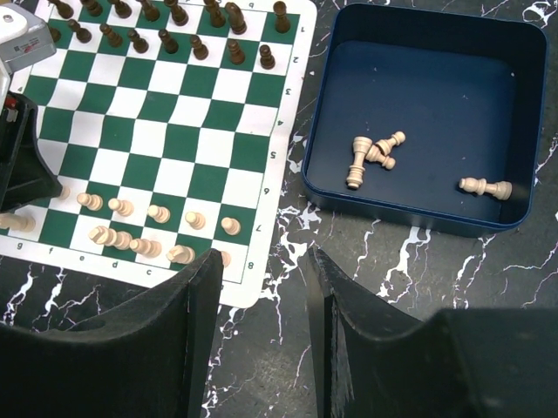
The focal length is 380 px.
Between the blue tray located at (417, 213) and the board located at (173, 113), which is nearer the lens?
the blue tray
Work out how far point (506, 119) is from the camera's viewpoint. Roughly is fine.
36 centimeters
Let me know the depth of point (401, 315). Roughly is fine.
8 centimeters
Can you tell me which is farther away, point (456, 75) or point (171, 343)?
point (456, 75)
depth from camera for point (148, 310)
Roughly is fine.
8 centimeters
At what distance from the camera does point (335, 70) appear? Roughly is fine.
39 centimeters
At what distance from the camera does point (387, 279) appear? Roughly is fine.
35 centimeters
